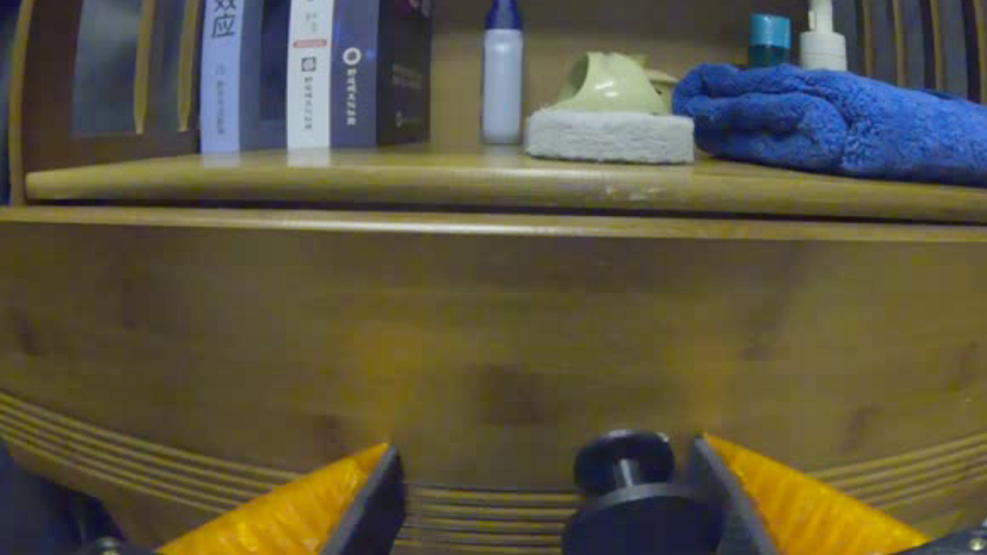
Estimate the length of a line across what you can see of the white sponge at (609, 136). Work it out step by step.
Real size ~ 7.1 cm
Edges: (526, 131), (692, 141)
Size in the image = sqrt((692 - 526)**2 + (141 - 131)**2) = 166 px
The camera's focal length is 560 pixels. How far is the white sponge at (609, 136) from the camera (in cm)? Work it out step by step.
Depth = focal length * real size / size in the image = 560 * 7.1 / 166 = 24.0 cm
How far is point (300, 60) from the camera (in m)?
0.345
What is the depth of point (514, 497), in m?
0.159
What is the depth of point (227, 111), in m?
0.325
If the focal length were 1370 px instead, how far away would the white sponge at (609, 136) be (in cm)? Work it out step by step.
Depth = focal length * real size / size in the image = 1370 * 7.1 / 166 = 58.6 cm
